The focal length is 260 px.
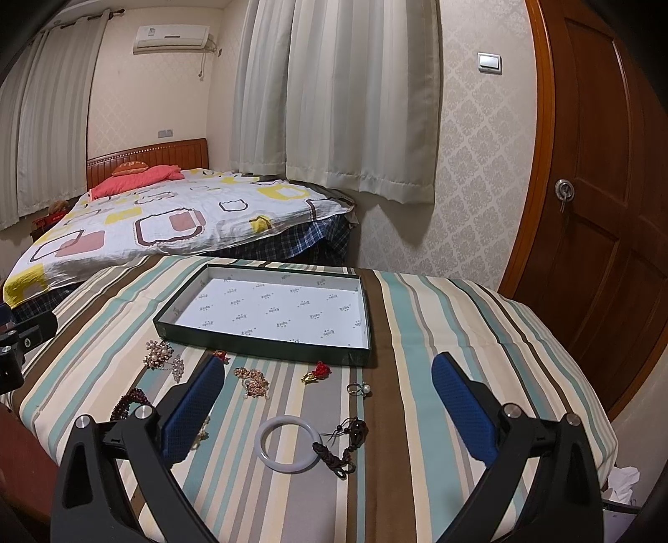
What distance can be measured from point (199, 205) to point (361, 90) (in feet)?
2.686

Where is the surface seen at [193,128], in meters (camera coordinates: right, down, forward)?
(-1.465, -1.746, 2.147)

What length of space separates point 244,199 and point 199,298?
68.6 centimetres

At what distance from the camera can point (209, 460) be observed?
201mm

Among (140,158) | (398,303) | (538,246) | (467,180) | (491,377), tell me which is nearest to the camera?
(491,377)

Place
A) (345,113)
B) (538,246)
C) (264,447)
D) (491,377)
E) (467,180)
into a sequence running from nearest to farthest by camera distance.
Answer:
(264,447) < (491,377) < (538,246) < (467,180) < (345,113)

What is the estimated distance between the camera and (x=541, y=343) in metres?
0.387

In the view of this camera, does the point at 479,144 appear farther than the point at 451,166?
No

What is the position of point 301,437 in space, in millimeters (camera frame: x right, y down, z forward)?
(-26, 164, 243)

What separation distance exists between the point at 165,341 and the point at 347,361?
28.6cm

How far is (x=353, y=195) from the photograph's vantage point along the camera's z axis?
3.727ft

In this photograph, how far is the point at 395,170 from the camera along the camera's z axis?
0.836 metres

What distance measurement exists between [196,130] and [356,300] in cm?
286.4

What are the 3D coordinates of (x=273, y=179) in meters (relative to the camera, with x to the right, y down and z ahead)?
(-0.324, -0.665, 1.471)

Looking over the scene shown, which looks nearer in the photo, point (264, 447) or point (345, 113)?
point (264, 447)

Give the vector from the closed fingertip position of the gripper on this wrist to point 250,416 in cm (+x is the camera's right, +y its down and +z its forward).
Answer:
(-8.8, 11.4, 13.1)

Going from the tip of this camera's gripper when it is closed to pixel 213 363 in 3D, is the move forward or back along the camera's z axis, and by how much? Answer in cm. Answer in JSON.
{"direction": "back", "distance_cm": 3.2}

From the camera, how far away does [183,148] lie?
214.3 centimetres

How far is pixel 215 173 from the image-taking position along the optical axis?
197.6 centimetres

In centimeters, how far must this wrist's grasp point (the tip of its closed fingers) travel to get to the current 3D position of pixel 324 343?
25.6

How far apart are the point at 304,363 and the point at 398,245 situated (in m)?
0.835

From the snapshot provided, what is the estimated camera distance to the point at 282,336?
387mm

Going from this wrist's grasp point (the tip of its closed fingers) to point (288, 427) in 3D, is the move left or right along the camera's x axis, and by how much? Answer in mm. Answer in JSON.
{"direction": "left", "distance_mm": 43}

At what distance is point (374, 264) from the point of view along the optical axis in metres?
1.188

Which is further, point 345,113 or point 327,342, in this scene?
point 345,113

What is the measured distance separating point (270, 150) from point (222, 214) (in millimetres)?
679

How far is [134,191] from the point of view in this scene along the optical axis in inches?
56.54
